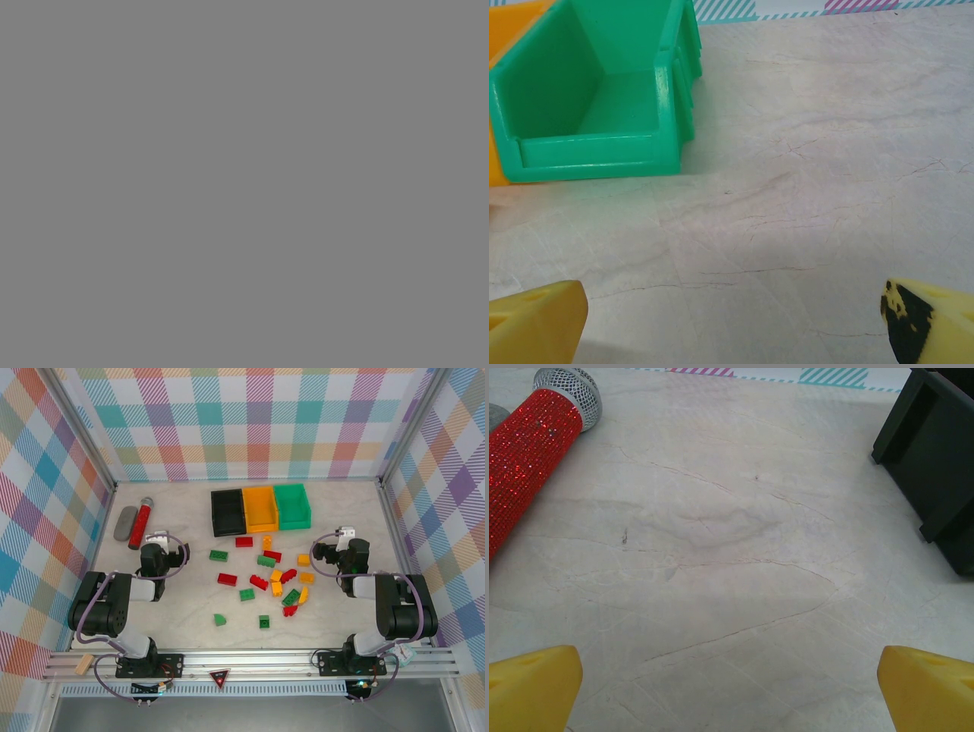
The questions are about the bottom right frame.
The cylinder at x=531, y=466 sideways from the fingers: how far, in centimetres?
Approximately 12.3 centimetres left.
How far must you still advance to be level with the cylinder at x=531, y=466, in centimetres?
Roughly 12.1 centimetres.
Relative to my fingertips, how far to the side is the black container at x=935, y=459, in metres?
Looks like 0.144 metres right.
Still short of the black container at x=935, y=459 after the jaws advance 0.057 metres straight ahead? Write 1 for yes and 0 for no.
1
